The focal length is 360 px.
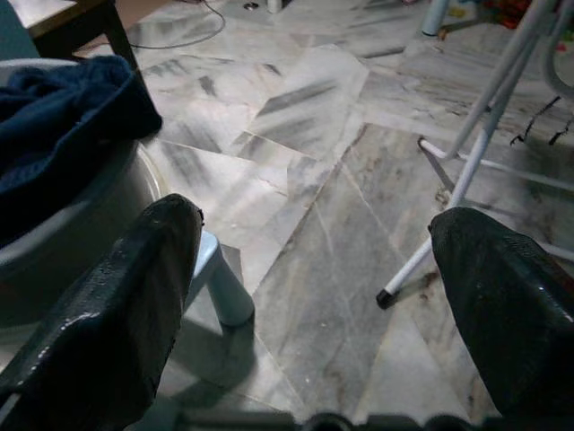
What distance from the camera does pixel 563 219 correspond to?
0.950m

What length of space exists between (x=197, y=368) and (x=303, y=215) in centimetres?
45.6

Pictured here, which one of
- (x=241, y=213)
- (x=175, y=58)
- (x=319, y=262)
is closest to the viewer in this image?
(x=319, y=262)

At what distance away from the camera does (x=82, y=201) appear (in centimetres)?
28.2

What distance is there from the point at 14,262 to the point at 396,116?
3.934 feet

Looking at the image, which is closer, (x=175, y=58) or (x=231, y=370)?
(x=231, y=370)

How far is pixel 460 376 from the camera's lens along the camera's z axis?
29.12 inches

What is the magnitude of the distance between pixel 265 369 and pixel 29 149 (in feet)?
2.052

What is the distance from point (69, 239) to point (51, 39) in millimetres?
804

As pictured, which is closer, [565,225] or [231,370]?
[231,370]

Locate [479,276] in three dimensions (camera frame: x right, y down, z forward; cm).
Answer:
(4.2, 1.4, 7.9)

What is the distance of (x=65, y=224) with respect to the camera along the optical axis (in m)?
0.269

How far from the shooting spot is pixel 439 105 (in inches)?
50.05

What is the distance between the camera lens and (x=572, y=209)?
96.9cm

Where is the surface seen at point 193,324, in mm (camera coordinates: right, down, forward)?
(-211, 251, 812)

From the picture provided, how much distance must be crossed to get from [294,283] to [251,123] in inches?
23.98

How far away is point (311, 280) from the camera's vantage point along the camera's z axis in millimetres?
871

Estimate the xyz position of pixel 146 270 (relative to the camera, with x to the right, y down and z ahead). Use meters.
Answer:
(-0.026, 0.011, 0.066)

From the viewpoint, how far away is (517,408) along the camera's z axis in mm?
67

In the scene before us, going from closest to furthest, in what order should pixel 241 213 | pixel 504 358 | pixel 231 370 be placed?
pixel 504 358, pixel 231 370, pixel 241 213

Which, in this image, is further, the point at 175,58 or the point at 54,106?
the point at 175,58

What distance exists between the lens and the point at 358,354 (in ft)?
2.520

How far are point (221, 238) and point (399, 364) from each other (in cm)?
51.1
